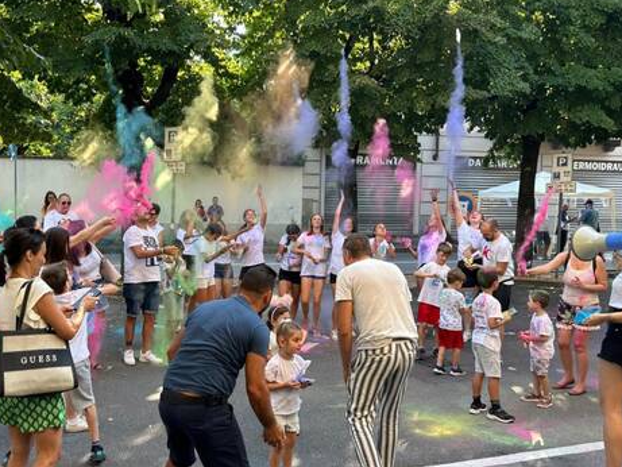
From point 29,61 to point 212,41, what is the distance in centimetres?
580

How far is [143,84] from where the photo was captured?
13.6 metres

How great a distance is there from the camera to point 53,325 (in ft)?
11.2

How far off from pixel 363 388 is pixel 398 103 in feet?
29.4

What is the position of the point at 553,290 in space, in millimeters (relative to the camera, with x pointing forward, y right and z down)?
(14745, 5390, 1276)

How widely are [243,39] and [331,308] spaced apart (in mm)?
6007

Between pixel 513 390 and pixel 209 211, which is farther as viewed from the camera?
pixel 209 211

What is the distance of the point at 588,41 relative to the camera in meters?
13.3

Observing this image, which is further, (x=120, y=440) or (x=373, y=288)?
(x=120, y=440)

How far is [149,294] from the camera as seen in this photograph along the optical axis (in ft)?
25.3

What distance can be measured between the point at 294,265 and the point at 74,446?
4730mm

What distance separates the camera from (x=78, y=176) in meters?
20.7

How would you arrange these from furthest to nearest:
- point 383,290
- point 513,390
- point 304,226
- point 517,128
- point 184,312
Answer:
point 304,226 → point 517,128 → point 184,312 → point 513,390 → point 383,290

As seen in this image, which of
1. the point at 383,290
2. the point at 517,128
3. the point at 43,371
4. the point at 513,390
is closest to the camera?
the point at 43,371

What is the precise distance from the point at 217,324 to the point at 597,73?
12.1m

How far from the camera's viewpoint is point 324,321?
10.3 m

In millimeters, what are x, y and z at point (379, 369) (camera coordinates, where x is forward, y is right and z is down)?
(4124, 431, 851)

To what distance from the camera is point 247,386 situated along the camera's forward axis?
3.39m

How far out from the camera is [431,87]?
1255 cm

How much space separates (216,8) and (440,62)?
15.0ft

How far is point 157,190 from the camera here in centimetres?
1411

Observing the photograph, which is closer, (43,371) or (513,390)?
(43,371)

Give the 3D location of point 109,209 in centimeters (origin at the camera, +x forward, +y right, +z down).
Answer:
(1436, -444, -52)
